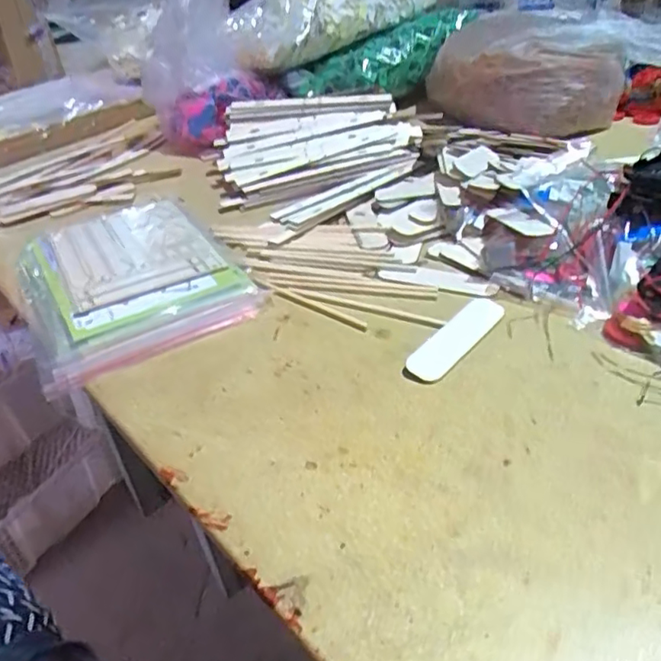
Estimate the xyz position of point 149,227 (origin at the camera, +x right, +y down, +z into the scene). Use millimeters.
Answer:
(-180, -103, 609)

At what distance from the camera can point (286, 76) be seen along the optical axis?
780 mm

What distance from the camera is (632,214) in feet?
1.54

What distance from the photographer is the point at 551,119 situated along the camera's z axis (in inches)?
30.10

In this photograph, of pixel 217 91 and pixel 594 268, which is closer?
pixel 594 268

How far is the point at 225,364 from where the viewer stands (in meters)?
0.44

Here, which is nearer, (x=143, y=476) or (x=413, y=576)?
(x=413, y=576)

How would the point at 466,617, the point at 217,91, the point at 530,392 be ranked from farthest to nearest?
the point at 217,91 → the point at 530,392 → the point at 466,617

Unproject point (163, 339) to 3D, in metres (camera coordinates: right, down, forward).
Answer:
(-0.128, 0.007, 0.467)

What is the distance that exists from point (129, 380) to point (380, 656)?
0.858ft

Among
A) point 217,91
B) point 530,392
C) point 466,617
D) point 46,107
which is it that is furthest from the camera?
point 46,107

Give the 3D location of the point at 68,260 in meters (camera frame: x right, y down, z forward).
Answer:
(-0.238, -0.064, 0.557)

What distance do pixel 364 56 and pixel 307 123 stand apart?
197 mm

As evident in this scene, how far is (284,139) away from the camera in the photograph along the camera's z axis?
74.0cm

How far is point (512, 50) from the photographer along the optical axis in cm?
75.0

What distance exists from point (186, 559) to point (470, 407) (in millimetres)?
932

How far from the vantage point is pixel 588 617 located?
267 mm

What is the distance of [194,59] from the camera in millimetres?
783

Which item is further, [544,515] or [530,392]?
[530,392]

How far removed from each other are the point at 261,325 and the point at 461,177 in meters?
0.27

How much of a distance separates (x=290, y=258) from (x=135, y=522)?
84.1 centimetres

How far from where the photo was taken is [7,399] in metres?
1.44

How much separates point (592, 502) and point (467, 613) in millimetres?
93
